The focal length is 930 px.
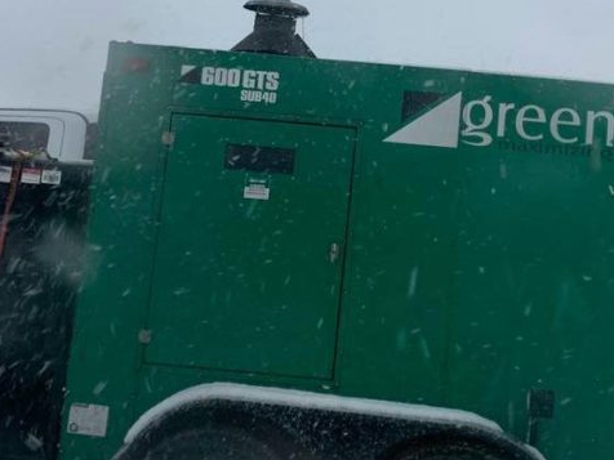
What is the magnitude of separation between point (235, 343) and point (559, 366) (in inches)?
64.0

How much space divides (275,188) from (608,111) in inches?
67.8

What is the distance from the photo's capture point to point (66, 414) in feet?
16.0

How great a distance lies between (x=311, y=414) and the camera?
179 inches

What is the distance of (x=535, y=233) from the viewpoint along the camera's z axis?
460 cm

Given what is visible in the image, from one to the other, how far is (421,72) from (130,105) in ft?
4.90

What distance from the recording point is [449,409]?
4.58 metres

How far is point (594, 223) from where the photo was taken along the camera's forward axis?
14.9 feet

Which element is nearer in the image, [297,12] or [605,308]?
[605,308]

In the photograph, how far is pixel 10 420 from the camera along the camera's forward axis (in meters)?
5.08

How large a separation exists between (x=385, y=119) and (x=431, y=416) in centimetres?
150

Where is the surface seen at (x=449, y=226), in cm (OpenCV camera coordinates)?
(72, -2, 465)

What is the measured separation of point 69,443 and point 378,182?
2065 millimetres

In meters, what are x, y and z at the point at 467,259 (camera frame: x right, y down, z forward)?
(0.81, 0.15, 4.64)

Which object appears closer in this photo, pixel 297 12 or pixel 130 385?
pixel 130 385

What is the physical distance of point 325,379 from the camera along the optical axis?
467cm

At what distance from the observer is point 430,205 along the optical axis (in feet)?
15.3

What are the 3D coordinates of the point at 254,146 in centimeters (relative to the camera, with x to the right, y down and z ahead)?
(-26, -43, 481)

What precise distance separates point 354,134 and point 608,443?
2.00 metres

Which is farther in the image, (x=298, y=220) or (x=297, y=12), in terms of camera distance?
(x=297, y=12)

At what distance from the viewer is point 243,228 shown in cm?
479
